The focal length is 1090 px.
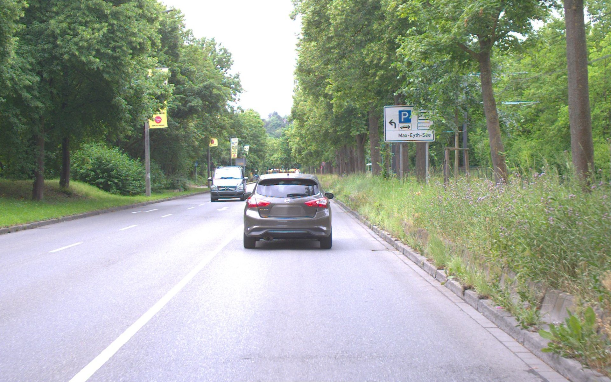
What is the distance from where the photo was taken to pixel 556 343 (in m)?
8.44

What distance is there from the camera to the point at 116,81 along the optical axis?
1884 inches

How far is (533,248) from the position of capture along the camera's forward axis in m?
11.3

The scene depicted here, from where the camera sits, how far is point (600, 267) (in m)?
8.98

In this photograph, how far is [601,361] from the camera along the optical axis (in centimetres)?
771

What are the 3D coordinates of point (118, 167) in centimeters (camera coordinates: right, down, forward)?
(-1110, -117, 6531)

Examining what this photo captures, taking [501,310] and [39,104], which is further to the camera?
[39,104]

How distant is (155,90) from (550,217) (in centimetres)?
3909

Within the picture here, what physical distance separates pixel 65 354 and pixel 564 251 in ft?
16.3

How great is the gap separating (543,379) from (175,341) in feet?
11.2

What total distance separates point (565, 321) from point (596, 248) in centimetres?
114

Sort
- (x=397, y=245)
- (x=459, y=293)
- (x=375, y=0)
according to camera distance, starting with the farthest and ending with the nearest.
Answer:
(x=375, y=0)
(x=397, y=245)
(x=459, y=293)

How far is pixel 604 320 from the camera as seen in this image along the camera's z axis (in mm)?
8498

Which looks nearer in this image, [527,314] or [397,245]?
[527,314]

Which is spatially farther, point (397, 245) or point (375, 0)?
point (375, 0)

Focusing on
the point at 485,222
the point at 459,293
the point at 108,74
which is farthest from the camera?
the point at 108,74

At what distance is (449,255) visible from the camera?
15.8 metres

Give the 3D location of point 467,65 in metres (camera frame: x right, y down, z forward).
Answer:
(3.89, -2.87, 25.92)

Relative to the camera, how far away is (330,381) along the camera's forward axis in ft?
26.7

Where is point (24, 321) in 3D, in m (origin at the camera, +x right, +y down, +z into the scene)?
(-2.85, 1.36, 11.12)

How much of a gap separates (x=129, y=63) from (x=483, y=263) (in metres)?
30.8

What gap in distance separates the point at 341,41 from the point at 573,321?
2918cm

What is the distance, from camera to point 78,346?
960 cm
